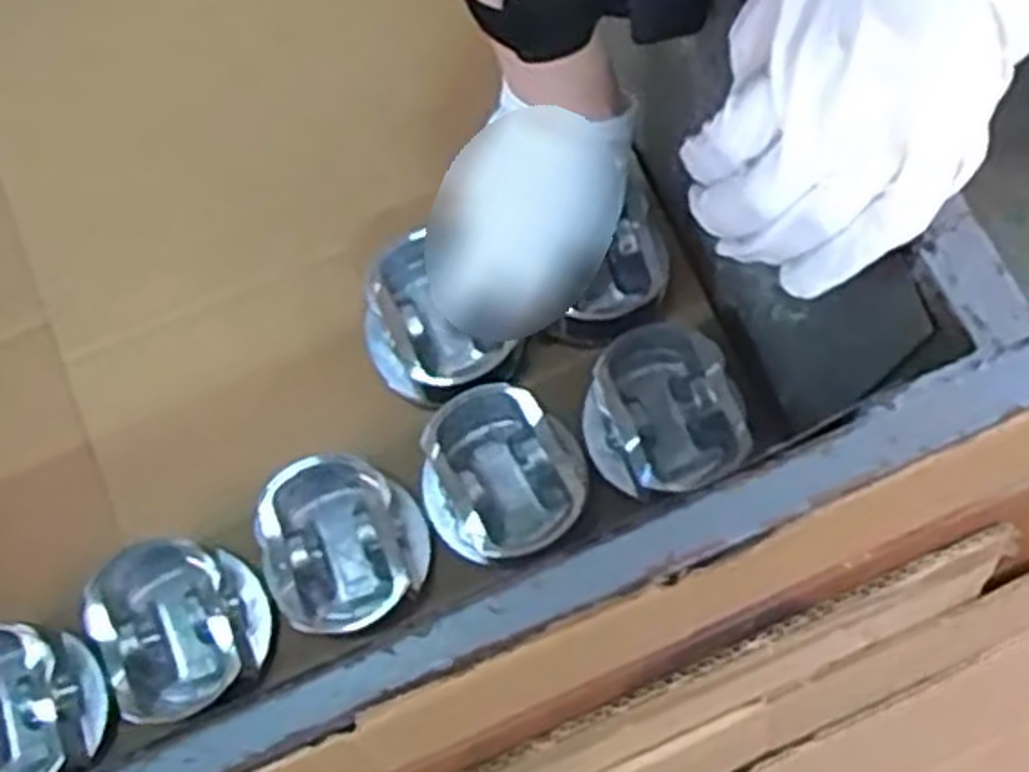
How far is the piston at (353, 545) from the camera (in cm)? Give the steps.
Edges: (343, 455), (343, 635)
Physical size ≈ 10.0 cm
Apparent size = 635 − 455 = 180 px
Focal length ≈ 1060 px
Depth = focal length × physical size ÷ apparent size = 1060 × 10.0 ÷ 180 = 58.9 cm
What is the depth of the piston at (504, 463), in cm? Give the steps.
Edges: (504, 383), (504, 561)
Physical size ≈ 9.9 cm
Apparent size = 561 − 383 = 178 px
Depth = focal length × physical size ÷ apparent size = 1060 × 9.9 ÷ 178 = 59.0 cm
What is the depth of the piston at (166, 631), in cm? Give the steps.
Edges: (82, 624), (274, 624)
Physical size ≈ 10.5 cm
Apparent size = 274 − 82 = 192 px
Depth = focal length × physical size ÷ apparent size = 1060 × 10.5 ÷ 192 = 58.0 cm
